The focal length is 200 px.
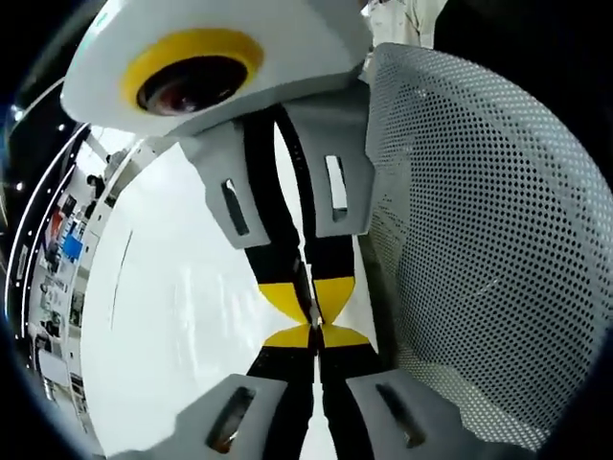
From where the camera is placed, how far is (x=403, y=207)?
14.4cm

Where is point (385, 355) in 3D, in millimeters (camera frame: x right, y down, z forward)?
(62, 105, 140)

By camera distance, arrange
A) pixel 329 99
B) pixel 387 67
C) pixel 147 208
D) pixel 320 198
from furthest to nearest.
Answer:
pixel 147 208, pixel 387 67, pixel 320 198, pixel 329 99

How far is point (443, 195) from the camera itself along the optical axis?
105mm

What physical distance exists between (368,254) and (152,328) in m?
0.341

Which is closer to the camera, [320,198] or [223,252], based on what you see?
[320,198]

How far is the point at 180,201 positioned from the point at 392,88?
422 millimetres

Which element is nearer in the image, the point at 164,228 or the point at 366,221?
the point at 366,221

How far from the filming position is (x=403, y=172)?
5.50 inches

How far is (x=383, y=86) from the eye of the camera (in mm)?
136

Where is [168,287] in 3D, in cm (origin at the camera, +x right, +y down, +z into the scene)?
(-22.6, 9.0, 25.2)

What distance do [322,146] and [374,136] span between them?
4.78 inches

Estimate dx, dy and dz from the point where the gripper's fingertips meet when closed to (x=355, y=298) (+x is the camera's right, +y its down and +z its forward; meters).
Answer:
(0.041, 0.009, 0.045)

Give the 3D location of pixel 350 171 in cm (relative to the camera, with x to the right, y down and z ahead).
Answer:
(1.5, -2.4, 7.7)

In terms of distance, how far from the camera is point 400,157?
140 millimetres

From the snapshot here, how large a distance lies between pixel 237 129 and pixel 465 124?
119 millimetres

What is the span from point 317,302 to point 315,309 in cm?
1.6

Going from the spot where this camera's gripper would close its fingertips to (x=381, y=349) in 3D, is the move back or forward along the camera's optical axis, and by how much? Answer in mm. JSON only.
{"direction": "forward", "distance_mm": 20}

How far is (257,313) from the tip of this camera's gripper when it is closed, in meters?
0.091

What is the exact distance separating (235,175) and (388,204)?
5.10 inches

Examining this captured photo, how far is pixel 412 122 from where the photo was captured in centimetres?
11.9

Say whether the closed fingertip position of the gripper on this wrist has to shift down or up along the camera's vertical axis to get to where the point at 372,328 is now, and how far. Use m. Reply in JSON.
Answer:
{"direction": "down", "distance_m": 0.031}

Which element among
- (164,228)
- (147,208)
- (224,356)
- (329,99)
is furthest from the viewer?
(147,208)

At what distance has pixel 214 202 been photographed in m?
0.086

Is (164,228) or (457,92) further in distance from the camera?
(164,228)

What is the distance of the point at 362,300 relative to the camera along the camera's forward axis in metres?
0.166

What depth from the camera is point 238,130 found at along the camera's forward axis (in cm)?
6.9
